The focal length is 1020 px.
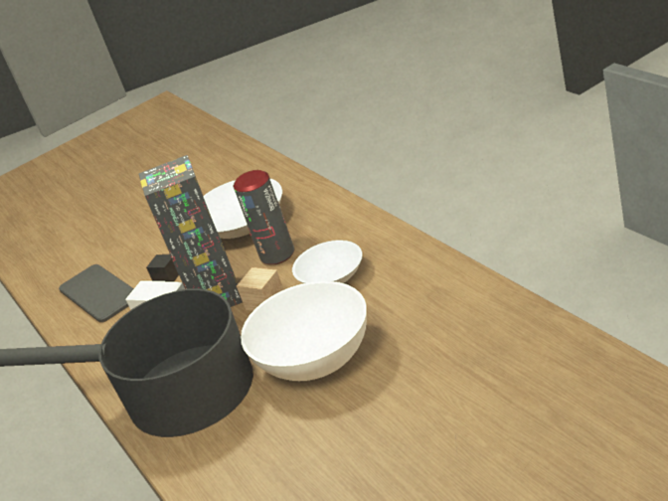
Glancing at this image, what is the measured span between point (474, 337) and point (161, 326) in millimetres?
403

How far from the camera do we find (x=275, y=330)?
1291mm

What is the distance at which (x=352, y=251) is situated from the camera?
1403mm

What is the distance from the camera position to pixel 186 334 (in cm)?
133.0

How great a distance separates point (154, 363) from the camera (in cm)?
132.9

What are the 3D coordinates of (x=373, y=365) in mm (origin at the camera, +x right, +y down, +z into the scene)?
(47, 138, 1224)

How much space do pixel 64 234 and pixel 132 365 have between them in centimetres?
49.5

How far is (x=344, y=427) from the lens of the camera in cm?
114.9

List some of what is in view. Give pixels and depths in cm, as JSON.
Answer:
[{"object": "can", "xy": [263, 217], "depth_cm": 141.3}, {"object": "box", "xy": [189, 229], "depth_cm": 132.8}, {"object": "phone", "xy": [97, 292], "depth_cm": 151.4}, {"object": "pot", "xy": [158, 351], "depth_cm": 132.8}]

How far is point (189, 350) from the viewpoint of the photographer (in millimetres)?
1341

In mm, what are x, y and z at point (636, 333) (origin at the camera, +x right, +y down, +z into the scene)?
(709, 195, 2417)

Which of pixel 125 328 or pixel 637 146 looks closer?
pixel 125 328

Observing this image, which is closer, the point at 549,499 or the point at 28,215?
the point at 549,499

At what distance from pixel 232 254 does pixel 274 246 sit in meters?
0.10

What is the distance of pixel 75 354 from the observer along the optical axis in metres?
1.24

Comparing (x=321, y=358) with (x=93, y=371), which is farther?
(x=93, y=371)

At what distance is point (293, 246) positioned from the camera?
147.5 cm

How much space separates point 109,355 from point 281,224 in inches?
12.63
